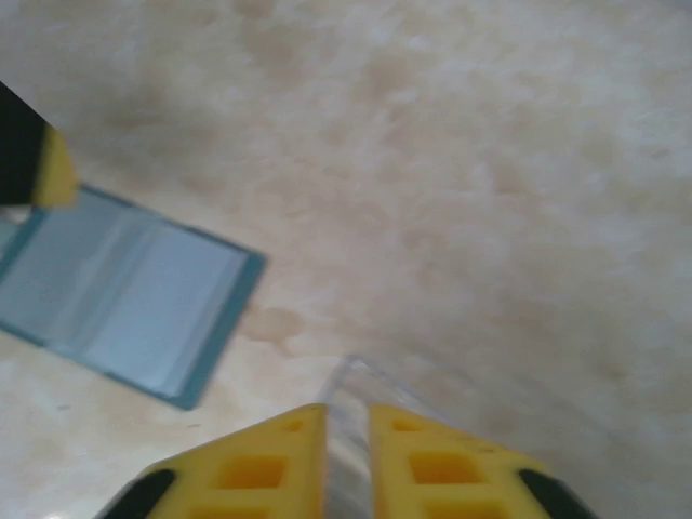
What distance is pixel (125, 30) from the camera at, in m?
0.345
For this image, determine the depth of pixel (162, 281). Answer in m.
0.271
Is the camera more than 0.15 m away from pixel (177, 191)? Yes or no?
yes
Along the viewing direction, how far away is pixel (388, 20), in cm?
36.0
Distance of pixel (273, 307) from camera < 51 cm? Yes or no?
yes
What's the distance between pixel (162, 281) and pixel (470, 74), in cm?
28.3
